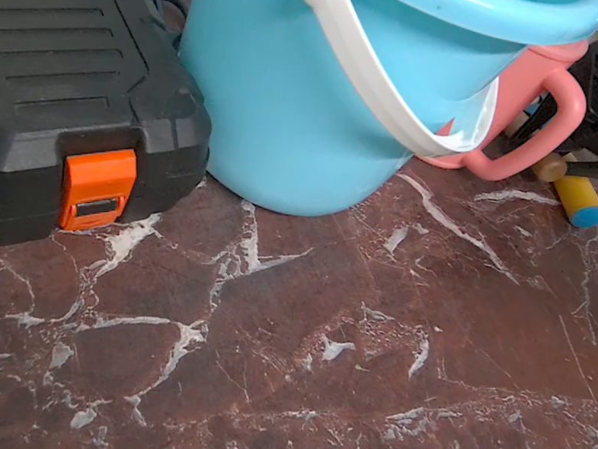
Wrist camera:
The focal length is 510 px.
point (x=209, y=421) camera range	10.5 inches
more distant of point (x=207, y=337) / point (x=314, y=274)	point (x=314, y=274)
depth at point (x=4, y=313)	9.4 inches
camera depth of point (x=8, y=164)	8.1 inches
